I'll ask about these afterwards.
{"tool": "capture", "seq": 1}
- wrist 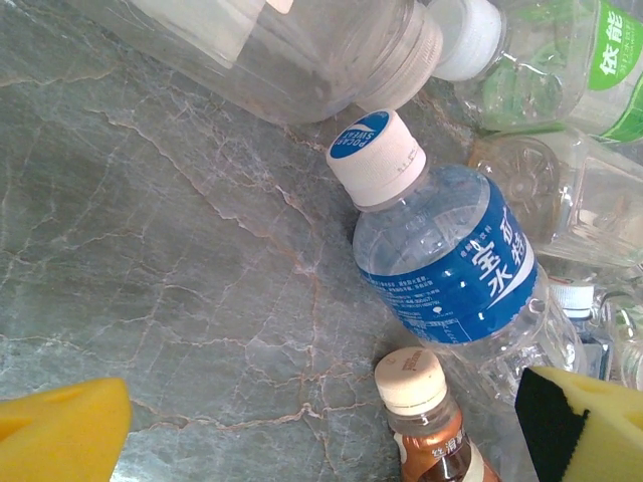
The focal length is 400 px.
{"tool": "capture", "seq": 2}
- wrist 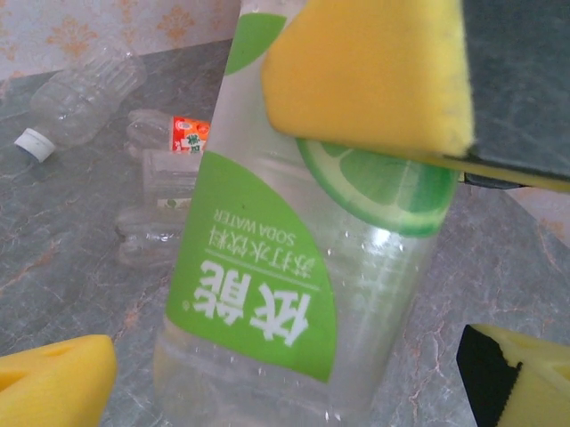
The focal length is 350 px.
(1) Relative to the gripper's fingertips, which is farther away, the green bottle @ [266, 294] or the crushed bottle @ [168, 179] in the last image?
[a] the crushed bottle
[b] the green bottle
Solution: [a]
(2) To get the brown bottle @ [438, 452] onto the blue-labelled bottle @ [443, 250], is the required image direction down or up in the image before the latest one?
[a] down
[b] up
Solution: [b]
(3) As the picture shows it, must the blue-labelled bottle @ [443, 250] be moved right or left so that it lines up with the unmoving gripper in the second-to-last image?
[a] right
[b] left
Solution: [b]
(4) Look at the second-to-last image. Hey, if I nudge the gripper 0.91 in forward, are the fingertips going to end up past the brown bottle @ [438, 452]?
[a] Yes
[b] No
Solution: [b]
